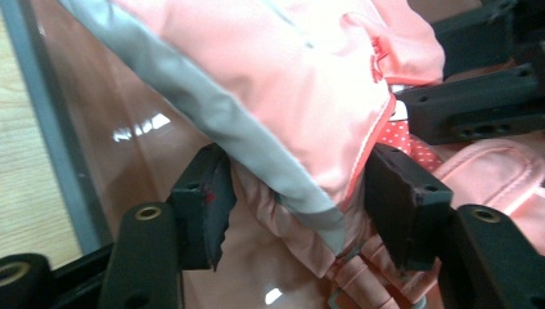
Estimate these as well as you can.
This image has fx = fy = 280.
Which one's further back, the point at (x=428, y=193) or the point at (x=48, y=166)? The point at (x=48, y=166) is farther.
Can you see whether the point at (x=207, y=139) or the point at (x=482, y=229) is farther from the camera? Farther: the point at (x=207, y=139)
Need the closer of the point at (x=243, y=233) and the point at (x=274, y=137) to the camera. The point at (x=274, y=137).
